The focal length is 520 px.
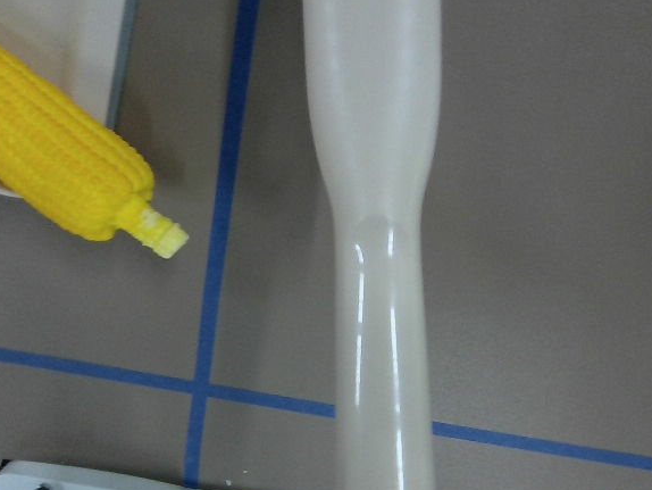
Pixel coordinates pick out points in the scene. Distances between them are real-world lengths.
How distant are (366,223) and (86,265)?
0.750 ft

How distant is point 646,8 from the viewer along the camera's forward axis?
0.251m

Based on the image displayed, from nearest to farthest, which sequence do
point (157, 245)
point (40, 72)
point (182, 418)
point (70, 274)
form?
point (157, 245), point (40, 72), point (70, 274), point (182, 418)

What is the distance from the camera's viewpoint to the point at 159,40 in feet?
0.880

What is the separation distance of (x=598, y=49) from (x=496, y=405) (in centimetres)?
21.1

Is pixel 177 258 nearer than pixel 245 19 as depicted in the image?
No

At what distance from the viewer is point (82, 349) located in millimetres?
329

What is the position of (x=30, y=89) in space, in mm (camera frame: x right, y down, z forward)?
(-136, -71, 243)

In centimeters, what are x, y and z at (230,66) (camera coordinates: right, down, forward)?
(-4.9, -9.1, 27.0)

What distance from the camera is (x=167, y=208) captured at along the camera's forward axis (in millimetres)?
297

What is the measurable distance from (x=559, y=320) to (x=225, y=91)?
0.751 feet

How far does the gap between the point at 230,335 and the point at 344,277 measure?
197 millimetres

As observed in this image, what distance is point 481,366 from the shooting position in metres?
0.319

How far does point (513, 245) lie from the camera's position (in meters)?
0.294

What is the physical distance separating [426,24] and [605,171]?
0.178 meters

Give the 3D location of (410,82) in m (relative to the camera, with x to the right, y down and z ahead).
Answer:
(0.023, -0.045, 0.144)

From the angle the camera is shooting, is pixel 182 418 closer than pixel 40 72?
No

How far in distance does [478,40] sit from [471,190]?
0.076 m

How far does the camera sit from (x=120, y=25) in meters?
0.265

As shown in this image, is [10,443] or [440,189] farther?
[10,443]

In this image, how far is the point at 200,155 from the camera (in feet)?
0.938

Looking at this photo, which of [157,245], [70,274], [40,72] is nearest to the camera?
[157,245]

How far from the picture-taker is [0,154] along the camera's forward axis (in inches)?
9.50
